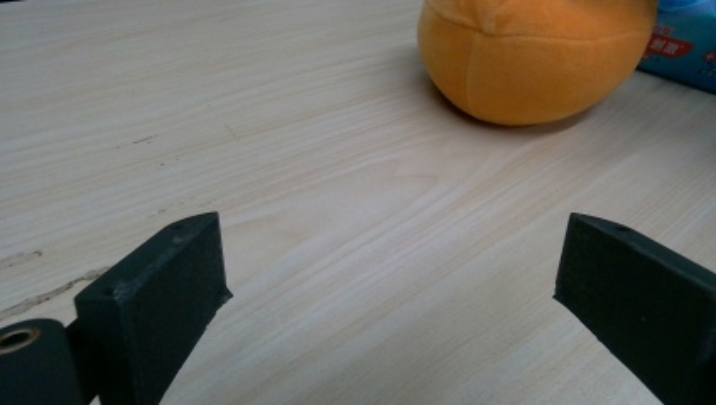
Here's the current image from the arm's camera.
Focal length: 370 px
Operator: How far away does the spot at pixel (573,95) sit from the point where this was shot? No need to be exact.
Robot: about 21 centimeters
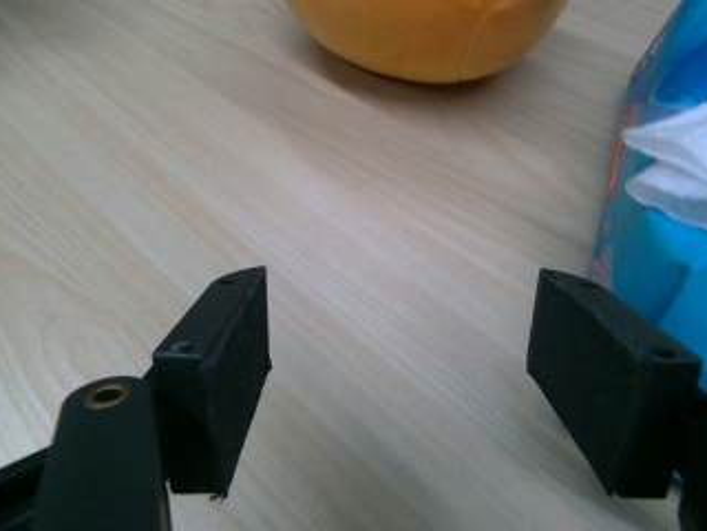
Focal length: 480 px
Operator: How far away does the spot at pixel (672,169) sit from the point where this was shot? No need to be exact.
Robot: about 12 centimeters
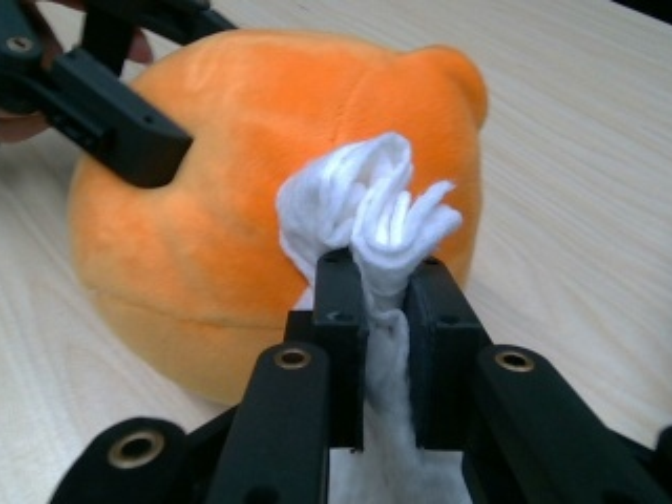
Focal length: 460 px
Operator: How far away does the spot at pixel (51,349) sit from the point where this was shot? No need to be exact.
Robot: about 18 centimeters
